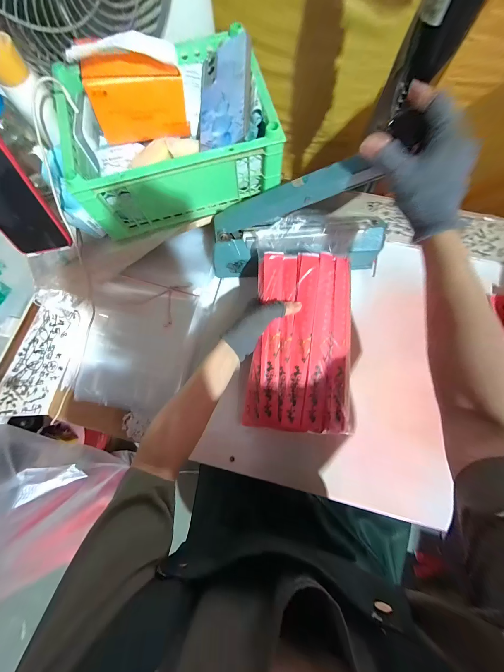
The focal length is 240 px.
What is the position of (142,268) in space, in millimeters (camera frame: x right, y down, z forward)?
(-203, -126, 442)

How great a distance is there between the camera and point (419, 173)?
23.8 centimetres

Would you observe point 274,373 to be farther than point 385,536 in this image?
No

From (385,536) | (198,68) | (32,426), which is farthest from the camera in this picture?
(32,426)

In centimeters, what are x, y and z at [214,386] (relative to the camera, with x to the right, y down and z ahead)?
(-5.5, 7.5, 34.9)

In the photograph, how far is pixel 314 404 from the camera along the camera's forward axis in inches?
13.82

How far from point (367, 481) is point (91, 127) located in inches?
29.47

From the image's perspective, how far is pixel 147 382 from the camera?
0.439m

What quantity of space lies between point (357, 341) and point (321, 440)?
0.189 m

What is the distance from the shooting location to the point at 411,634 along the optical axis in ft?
0.562

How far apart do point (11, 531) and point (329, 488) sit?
1.891 ft

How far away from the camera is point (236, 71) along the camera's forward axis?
320 mm

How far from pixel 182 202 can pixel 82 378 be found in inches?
14.15

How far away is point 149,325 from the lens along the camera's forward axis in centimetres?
45.5

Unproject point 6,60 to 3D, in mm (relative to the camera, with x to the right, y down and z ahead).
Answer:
(-296, -332, 285)

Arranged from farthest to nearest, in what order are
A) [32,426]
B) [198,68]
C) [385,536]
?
[32,426] → [385,536] → [198,68]

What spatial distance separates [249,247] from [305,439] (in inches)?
12.93

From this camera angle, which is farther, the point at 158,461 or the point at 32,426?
the point at 32,426

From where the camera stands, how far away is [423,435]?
1.252 feet

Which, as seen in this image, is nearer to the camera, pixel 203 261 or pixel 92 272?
pixel 92 272

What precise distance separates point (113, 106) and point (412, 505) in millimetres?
725

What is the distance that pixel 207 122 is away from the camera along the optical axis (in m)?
0.342

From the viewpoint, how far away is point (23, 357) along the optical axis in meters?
0.373
